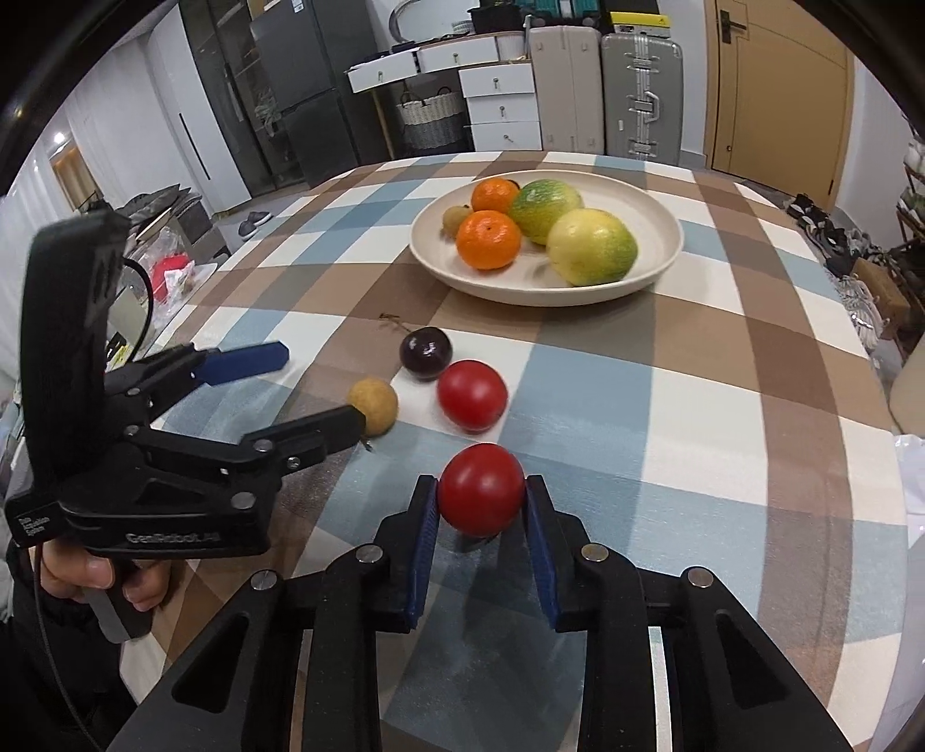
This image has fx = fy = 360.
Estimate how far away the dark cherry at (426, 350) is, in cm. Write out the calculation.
Physical size ≈ 3.2 cm
Endpoints: (408, 372), (443, 331)
Apparent size = √((443 - 408)² + (372 - 331)²) = 54 px
Distance from the camera = focal length × physical size / apparent size = 360 × 3.2 / 54 = 21.3 cm
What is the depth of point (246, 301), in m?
0.334
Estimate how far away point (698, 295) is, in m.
0.229
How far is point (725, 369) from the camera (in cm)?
18.8
